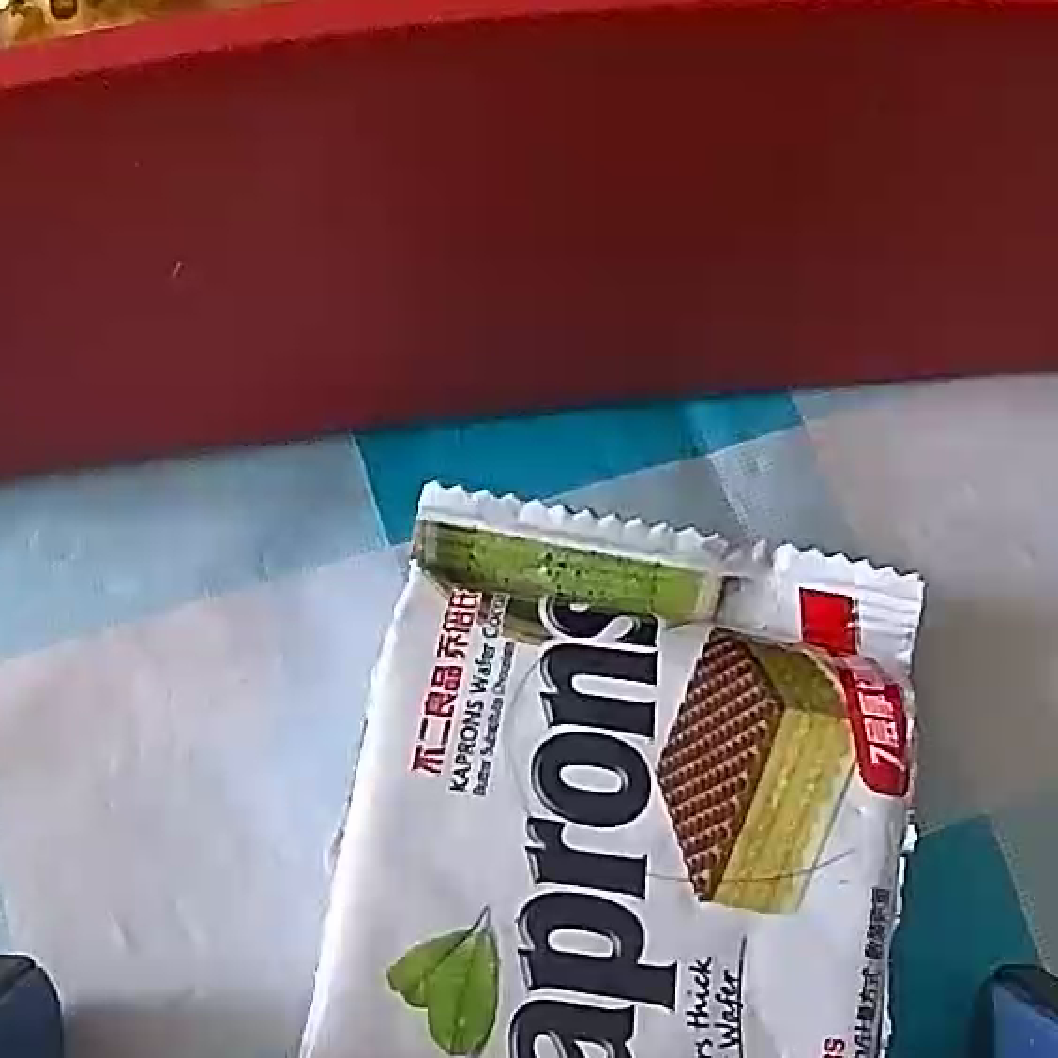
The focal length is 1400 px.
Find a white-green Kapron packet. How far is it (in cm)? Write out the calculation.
Pixel: (603, 950)
Edge pixels: (335, 870), (886, 964)
Apparent size = sqrt((886 - 335)^2 + (964 - 870)^2) = 559 px
Actual size: about 5.6 cm
Depth = focal length * actual size / apparent size = 1400 * 5.6 / 559 = 14.0 cm
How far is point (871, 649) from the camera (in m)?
0.15
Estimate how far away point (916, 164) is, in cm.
14.1
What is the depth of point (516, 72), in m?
0.12
